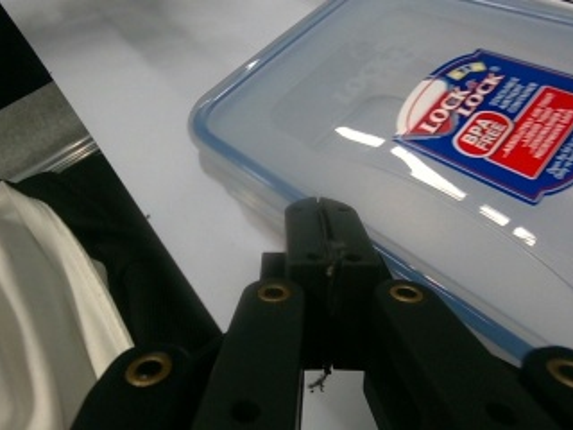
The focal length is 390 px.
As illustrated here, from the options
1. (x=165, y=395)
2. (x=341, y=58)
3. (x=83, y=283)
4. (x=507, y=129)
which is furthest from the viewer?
(x=341, y=58)

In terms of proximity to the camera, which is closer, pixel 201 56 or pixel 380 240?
pixel 380 240

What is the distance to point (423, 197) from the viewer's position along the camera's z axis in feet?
0.62

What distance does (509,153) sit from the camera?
0.19 meters

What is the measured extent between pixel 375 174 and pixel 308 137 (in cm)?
4.6

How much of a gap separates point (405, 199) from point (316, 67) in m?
0.12

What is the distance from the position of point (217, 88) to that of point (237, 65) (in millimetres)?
35

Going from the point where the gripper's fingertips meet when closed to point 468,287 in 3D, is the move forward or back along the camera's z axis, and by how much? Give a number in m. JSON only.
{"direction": "forward", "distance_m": 0.049}

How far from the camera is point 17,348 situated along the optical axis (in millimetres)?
193

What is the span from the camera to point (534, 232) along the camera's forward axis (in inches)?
6.68

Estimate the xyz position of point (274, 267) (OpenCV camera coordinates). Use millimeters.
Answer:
(-3, 12, 91)

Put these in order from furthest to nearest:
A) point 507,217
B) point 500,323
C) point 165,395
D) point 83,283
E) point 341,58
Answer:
point 341,58 → point 83,283 → point 507,217 → point 500,323 → point 165,395

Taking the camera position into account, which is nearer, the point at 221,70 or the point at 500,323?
the point at 500,323

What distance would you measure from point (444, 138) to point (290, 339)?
0.18 metres

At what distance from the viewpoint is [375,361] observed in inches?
2.95

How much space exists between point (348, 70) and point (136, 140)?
143 millimetres

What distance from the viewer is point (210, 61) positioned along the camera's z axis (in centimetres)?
28.3

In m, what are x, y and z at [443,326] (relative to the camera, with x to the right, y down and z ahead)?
(0.026, 0.018, 0.064)

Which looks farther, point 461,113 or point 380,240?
point 461,113

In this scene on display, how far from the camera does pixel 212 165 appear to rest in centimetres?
22.3

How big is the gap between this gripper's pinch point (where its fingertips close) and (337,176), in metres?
0.10

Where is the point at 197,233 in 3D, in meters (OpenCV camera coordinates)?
(-0.045, 0.010, 0.198)

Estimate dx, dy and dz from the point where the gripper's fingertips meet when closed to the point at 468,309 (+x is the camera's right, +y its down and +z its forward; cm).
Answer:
(6.5, 3.1, 4.3)

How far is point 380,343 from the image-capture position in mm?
70

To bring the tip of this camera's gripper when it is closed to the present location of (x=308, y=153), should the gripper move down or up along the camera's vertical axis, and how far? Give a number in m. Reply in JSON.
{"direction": "up", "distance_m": 0.041}

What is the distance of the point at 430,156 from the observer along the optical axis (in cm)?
20.1

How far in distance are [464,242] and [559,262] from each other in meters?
0.04
